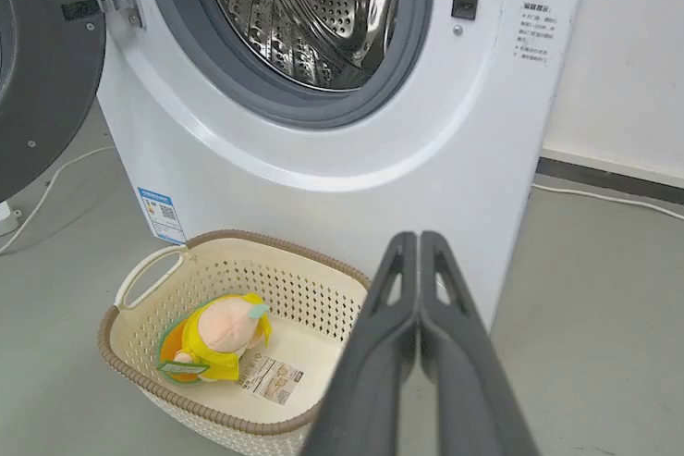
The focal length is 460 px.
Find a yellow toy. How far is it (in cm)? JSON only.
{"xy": [226, 327], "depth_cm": 54.4}
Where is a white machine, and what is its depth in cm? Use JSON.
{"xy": [337, 22], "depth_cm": 85.6}
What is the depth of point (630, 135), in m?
0.953
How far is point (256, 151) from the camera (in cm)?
61.1
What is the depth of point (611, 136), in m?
0.970
